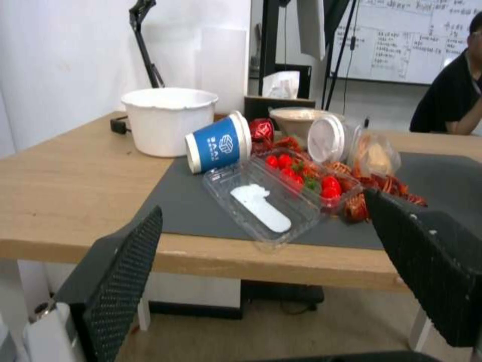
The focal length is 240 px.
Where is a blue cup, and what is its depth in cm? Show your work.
Position in the image: (216, 146)
Edge pixels: (186, 152), (249, 132)
Size in the image = sqrt((249 - 186)**2 + (152 - 132)**2) = 66 px
Real size ~ 12.2 cm
Depth = focal length * real size / size in the image = 240 * 12.2 / 66 = 44.4 cm
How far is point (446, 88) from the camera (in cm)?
164.4
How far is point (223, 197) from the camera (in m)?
0.384
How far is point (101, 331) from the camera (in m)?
0.071
